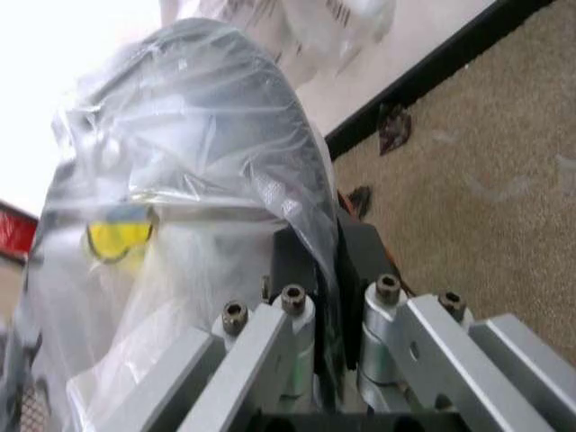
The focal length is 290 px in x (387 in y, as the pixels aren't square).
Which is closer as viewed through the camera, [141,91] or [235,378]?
[235,378]

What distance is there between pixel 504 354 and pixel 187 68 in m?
0.15

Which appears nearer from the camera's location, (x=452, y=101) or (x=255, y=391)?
(x=255, y=391)

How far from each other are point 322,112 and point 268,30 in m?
0.19

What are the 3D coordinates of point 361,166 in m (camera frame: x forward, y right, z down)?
(0.550, 0.144, -0.076)

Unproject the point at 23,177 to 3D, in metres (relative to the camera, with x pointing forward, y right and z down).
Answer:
(0.656, -0.593, -0.072)

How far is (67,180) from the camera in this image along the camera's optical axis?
0.548ft

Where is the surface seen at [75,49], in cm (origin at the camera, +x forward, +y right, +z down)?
(45.8, -33.3, -20.4)

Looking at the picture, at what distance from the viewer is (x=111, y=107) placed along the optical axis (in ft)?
0.51

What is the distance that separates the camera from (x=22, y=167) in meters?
0.64

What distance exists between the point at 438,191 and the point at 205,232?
1.303ft

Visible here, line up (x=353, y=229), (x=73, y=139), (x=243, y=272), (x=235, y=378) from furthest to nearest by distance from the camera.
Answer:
(x=73, y=139) > (x=243, y=272) > (x=353, y=229) > (x=235, y=378)

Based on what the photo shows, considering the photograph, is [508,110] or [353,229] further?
[508,110]

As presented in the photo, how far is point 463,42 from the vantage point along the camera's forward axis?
44.3 cm

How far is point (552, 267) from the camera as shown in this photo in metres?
0.32

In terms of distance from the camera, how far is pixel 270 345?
70 millimetres

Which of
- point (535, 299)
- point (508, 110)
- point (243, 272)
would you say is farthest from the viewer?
point (508, 110)

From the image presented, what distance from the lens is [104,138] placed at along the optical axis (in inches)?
6.17

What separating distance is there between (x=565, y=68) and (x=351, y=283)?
1.515 ft

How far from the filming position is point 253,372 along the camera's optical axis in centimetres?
6.4

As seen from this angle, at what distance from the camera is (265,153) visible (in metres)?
0.13

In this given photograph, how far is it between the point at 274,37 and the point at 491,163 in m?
0.32

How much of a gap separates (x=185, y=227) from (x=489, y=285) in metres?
0.37
